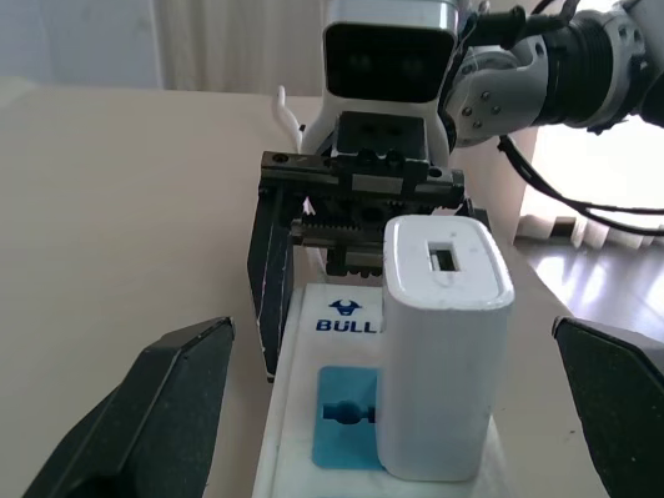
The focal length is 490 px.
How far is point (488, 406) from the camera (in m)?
0.099
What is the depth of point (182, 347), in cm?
8.0
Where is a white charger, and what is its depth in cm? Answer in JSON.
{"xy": [441, 360], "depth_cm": 9.3}
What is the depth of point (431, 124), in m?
0.193
